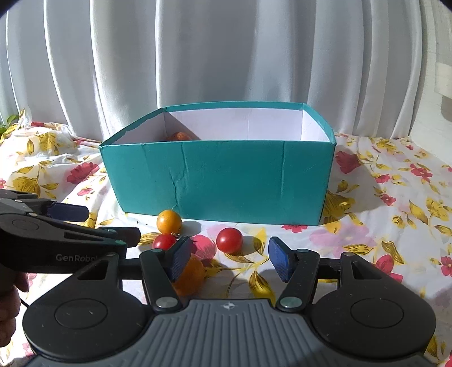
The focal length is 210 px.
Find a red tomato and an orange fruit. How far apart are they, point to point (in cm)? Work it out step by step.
Red tomato: pixel (229, 238), depth ≈ 21.6 cm
Orange fruit: pixel (168, 219), depth ≈ 23.9 cm
Gap in the image plane ≈ 7.3 cm
Depth gap = 23.9 - 21.6 = 2.3 cm
Total distance = √(gap in the image plane² + depth gap²) = √(7.3² + 2.3²) = 7.7 cm
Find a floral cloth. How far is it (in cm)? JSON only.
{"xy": [388, 207], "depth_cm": 25.7}
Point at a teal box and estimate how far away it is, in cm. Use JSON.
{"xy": [256, 162], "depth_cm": 21.1}
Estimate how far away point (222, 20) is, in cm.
33.9
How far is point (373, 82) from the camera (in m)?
0.391
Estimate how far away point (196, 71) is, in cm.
40.3
